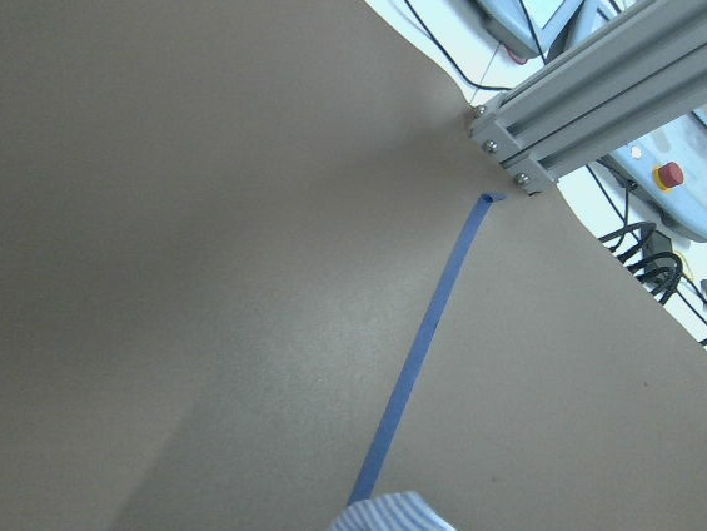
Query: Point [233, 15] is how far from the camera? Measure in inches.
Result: 12.7 in
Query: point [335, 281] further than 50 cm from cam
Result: no
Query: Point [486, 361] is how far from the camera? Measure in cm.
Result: 35.2 cm
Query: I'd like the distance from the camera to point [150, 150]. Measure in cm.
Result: 26.5 cm
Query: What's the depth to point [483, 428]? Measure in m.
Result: 0.332 m
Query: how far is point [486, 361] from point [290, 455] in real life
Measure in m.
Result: 0.146 m
